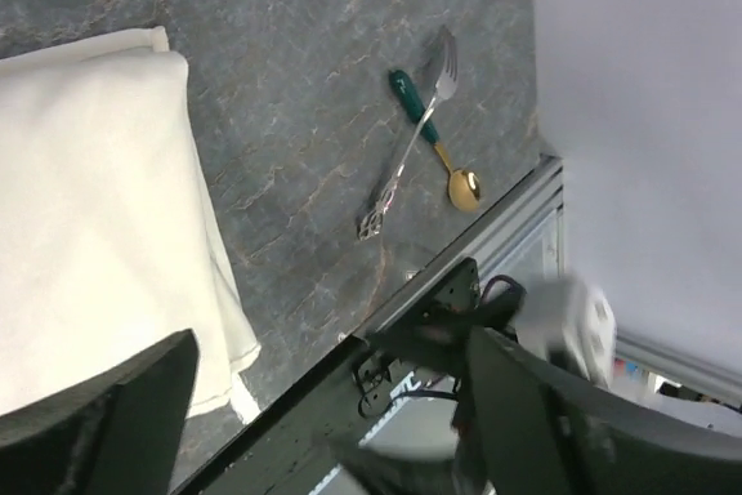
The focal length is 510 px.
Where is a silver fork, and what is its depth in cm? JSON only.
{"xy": [446, 61], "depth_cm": 44.5}
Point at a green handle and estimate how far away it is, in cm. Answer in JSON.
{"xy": [402, 85], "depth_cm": 42.0}
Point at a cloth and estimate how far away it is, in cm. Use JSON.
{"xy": [70, 246], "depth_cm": 28.7}
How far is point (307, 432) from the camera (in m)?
0.49
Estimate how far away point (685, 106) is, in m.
0.52
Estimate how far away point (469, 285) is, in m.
0.59
